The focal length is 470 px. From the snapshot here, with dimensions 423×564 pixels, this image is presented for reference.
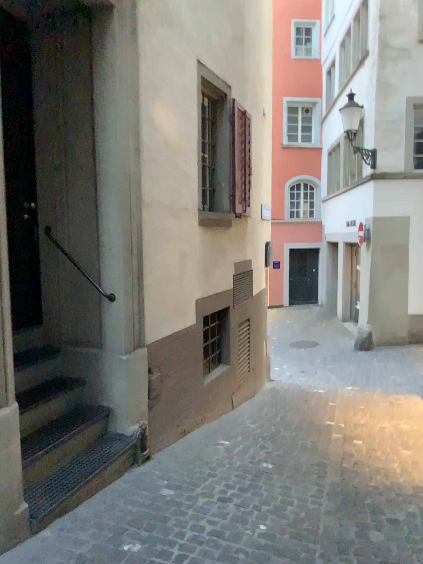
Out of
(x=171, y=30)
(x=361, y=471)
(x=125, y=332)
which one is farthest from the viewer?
(x=171, y=30)

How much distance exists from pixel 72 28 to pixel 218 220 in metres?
2.25

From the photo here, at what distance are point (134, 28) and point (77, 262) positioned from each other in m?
1.65

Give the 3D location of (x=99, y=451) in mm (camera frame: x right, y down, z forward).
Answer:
(-739, 1166, 3098)

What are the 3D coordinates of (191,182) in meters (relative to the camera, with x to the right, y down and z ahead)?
(-0.18, -0.86, 4.34)

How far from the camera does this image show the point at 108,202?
3.23 m

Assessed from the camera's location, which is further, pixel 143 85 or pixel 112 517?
pixel 143 85

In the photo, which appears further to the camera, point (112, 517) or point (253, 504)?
point (253, 504)

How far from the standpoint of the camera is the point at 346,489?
10.6 feet

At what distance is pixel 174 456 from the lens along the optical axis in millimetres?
3562

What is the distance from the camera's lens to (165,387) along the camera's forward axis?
3.87 meters

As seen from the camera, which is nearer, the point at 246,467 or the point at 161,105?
the point at 246,467

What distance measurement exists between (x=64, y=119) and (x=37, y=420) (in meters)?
2.08

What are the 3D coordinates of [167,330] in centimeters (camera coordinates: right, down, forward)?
(-36, 46, 390)

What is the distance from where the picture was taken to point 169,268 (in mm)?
3914

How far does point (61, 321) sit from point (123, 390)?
707mm

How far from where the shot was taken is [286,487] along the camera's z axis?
10.5 ft

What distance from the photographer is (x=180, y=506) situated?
9.10ft

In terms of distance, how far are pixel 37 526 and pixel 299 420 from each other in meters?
2.97

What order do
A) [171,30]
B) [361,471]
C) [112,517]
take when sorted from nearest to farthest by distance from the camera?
1. [112,517]
2. [361,471]
3. [171,30]

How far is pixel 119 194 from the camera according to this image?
3.19 metres

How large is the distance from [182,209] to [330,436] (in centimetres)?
250

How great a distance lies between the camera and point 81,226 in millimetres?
3396
